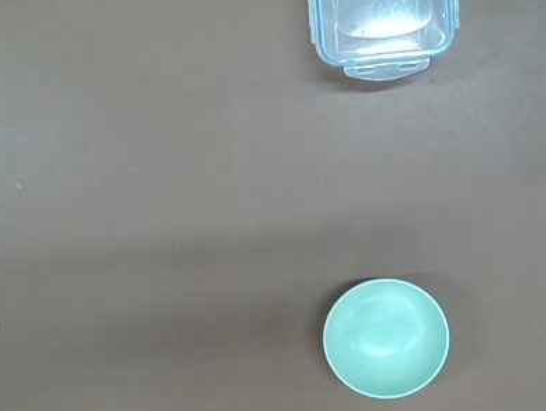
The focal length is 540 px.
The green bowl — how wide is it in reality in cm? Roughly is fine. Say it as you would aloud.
Thirteen centimetres
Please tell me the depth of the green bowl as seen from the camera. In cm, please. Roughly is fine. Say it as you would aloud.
Sixty-two centimetres
